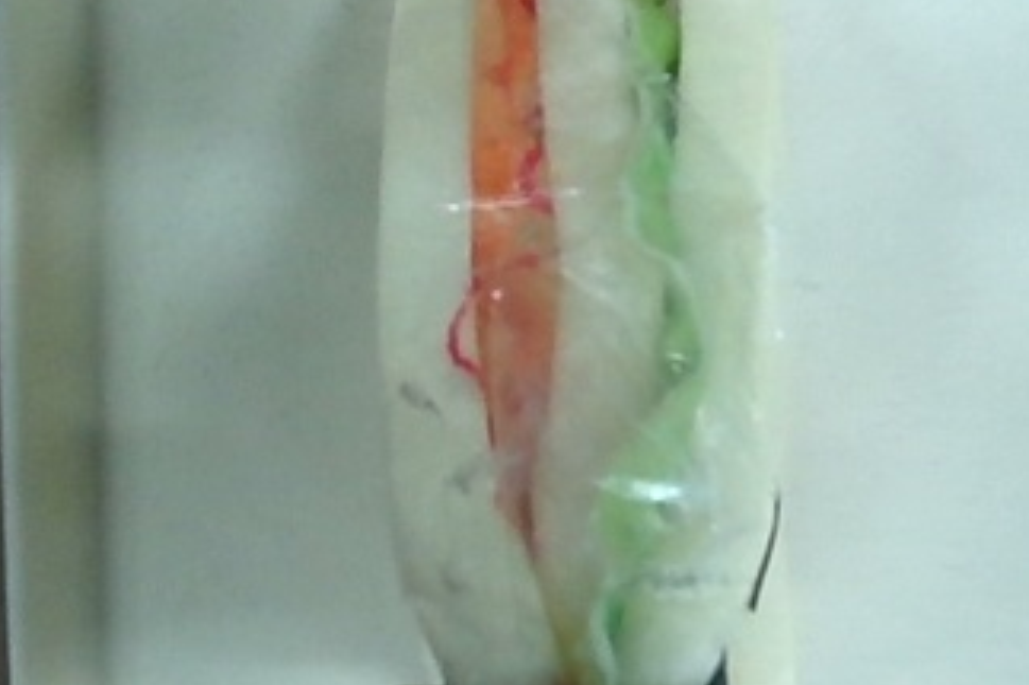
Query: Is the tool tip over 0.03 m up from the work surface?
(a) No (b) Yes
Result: b
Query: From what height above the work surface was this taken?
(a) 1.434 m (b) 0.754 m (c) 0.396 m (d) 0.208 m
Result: d
